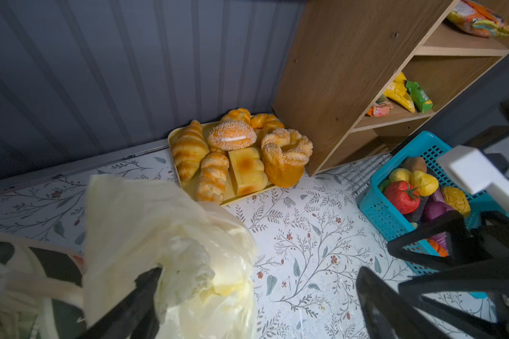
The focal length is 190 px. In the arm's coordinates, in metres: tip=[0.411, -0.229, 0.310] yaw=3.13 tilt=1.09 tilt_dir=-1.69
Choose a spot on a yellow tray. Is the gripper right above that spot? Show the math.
Yellow tray: at (190, 185)
Going straight down, the gripper lands at: (223, 304)
Offset right in the image ≈ -0.093 m
Offset up in the image ≈ 0.202 m
Image right, in the arm's axes = (cos(yaw), sin(yaw)) = (cos(3.13), sin(3.13)) = (-1.000, 0.012)
Image up, in the arm's axes = (-sin(yaw), cos(yaw)) = (-0.012, -1.000)
Move = offset right × image right + offset up × image up = -0.093 × (-1.000, 0.012) + 0.202 × (-0.012, -1.000) = (0.091, -0.203) m
Target = tip + move = (0.411, -0.229) + (0.091, -0.203) = (0.502, -0.432) m
Distance to move = √(0.091² + (-0.203)²) = 0.222 m
Lined up (within 0.02 m)? 0.222 ≥ 0.02, so no
